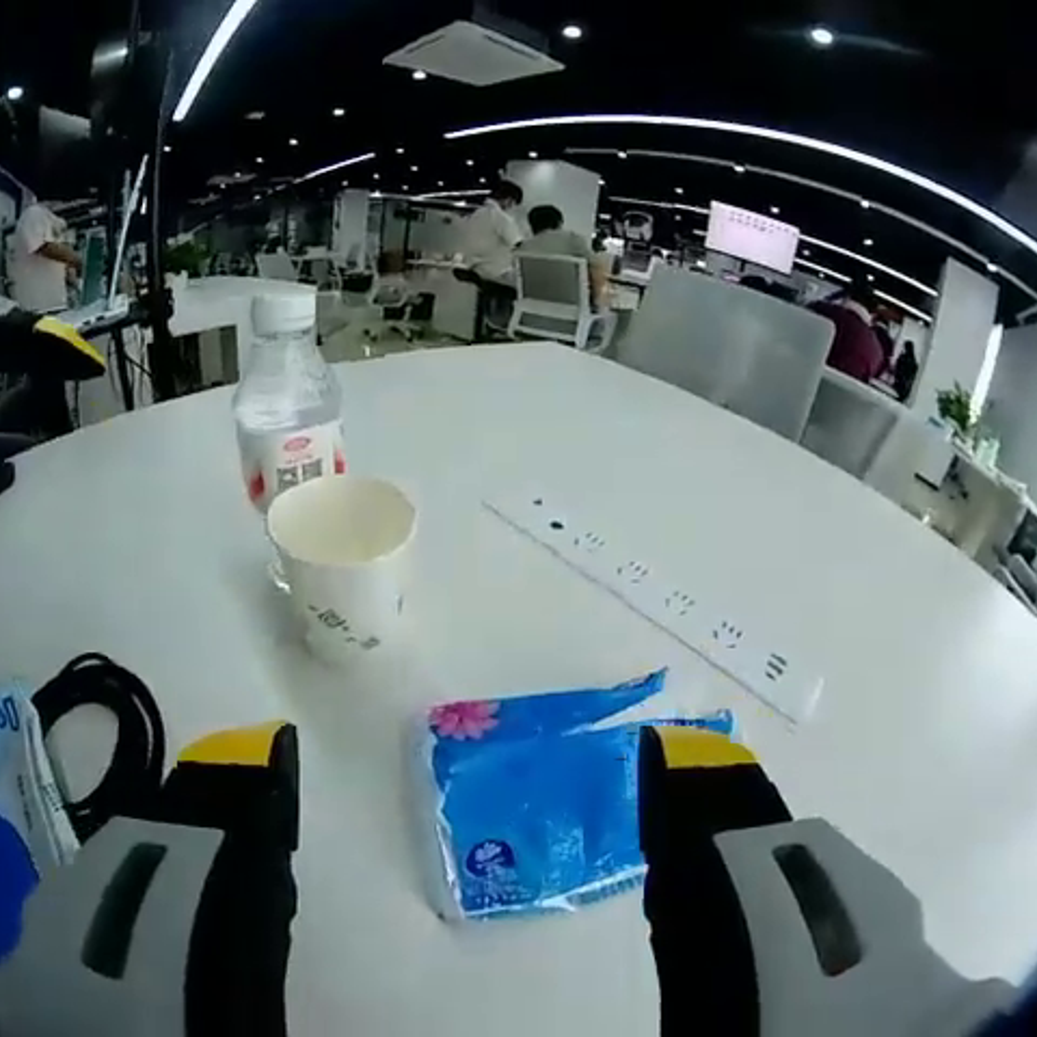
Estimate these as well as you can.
<question>With the long white power strip seen at x=733, y=642 as the goal, is the required motion of the cup seen at x=340, y=530 to the left or to the right in the image? Answer in JSON.</question>
<answer>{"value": "right"}</answer>
<question>The blue tissue pack seen at x=532, y=804 is the destination. Which way should the cup seen at x=340, y=530 be pushed: left or right? Answer in JSON.</question>
<answer>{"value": "right"}</answer>
<question>From the camera's view, does the blue tissue pack seen at x=532, y=804 sit to the right or to the left of the white cap seen at x=281, y=312? Answer in JSON.</question>
<answer>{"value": "right"}</answer>
<question>For the cup seen at x=340, y=530 to reach the white cap seen at x=281, y=312, which vertical direction in the image does it need to move? Answer in JSON.</question>
<answer>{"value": "up"}</answer>
<question>In this wrist-camera image, is the long white power strip seen at x=733, y=642 closer to the camera than the blue tissue pack seen at x=532, y=804 or farther from it? Answer in JSON.</question>
<answer>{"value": "farther"}</answer>
<question>In the image, to move the blue tissue pack seen at x=532, y=804 to the long white power strip seen at x=733, y=642, is the direction down or up? Answer in JSON.</question>
<answer>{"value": "up"}</answer>
